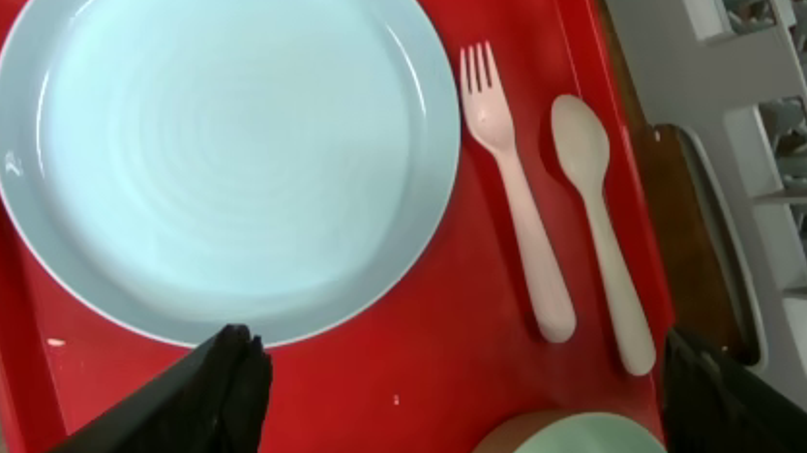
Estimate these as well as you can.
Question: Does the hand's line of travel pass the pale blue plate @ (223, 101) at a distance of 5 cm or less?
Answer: no

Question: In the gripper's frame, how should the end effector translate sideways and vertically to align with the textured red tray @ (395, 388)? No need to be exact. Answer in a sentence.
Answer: The gripper should go 3 cm left and 16 cm down.

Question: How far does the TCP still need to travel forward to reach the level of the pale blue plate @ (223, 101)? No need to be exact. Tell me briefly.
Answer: Roughly 18 cm ahead of the tips.

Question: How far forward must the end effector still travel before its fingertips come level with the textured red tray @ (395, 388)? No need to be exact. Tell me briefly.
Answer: Something like 14 cm.

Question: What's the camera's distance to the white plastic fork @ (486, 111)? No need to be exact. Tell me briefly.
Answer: 32 cm, roughly.

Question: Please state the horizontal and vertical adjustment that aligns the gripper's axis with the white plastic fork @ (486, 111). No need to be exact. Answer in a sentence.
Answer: Move 1 cm right and 6 cm down.

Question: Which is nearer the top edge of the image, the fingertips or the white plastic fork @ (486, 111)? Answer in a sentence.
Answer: The white plastic fork @ (486, 111) is closer to the top edge than the fingertips.

